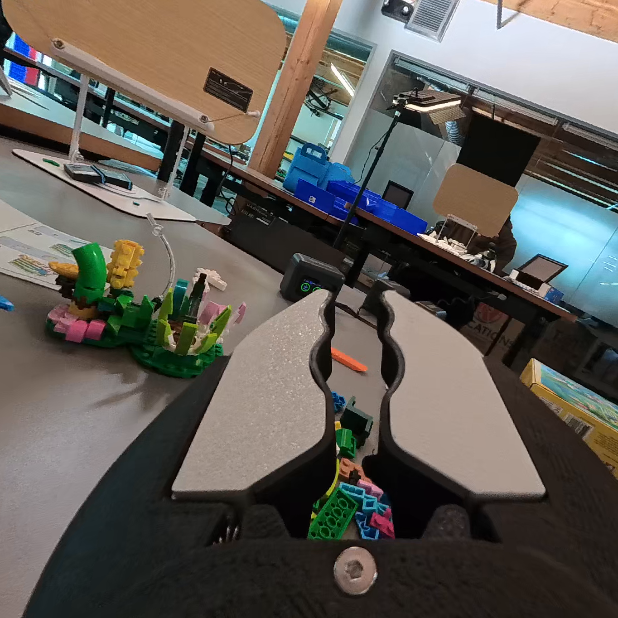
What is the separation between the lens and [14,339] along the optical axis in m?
0.240

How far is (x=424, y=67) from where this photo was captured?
11.906ft

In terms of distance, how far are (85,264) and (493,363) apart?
255 millimetres

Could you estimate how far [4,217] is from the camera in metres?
0.378

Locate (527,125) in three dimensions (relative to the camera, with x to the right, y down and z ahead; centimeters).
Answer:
(217.0, -180.0, 336.2)

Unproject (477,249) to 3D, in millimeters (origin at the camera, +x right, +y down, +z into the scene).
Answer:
(1059, -367, 2147)

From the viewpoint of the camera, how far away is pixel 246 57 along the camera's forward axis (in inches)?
24.85

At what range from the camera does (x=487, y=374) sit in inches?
3.28

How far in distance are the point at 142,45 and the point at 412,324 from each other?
685 millimetres

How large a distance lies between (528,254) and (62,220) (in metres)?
3.865

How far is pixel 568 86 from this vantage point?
306.5cm

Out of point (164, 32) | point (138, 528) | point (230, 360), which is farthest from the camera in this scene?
point (164, 32)

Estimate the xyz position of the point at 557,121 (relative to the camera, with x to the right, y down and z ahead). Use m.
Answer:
(2.378, -1.785, 3.214)

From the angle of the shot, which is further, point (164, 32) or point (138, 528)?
point (164, 32)

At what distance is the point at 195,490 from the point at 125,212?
0.584m

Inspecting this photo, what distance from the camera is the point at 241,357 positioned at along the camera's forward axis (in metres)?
0.098

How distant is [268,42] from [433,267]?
128.2 centimetres

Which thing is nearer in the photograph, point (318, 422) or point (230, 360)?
point (318, 422)

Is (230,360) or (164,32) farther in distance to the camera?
(164,32)

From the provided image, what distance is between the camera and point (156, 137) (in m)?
2.487

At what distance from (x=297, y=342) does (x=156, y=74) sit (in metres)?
0.660

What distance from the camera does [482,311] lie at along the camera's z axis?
3.429 m

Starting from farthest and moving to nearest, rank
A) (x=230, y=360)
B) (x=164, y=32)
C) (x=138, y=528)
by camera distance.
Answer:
(x=164, y=32)
(x=230, y=360)
(x=138, y=528)
